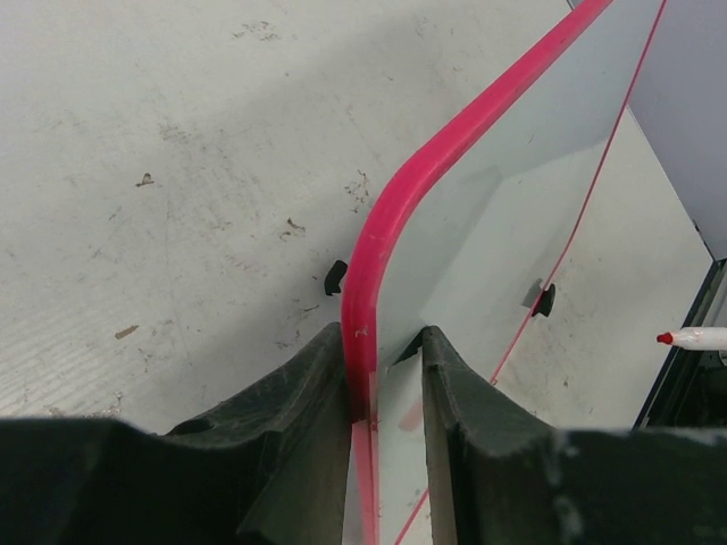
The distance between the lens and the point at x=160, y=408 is 274 millimeters.
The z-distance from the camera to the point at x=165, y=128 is 318 millimeters.
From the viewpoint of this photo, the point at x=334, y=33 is 419 millimeters away.
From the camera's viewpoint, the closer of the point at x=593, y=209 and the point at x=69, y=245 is the point at x=69, y=245.
